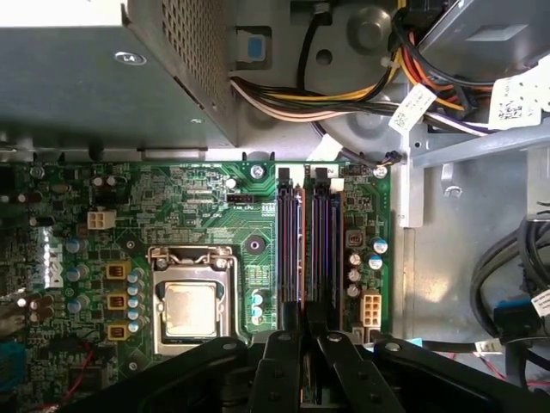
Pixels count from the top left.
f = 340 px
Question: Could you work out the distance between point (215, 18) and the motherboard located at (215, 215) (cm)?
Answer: Straight line: 10.4 centimeters.

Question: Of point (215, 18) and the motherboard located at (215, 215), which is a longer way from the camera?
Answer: Farther: the motherboard located at (215, 215)

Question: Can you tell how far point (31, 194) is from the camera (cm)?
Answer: I'd estimate 20.2 centimeters.

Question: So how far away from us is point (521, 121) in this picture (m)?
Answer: Depth: 0.099 meters.

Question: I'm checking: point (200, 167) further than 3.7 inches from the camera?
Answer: Yes

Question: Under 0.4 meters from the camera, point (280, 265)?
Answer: Yes

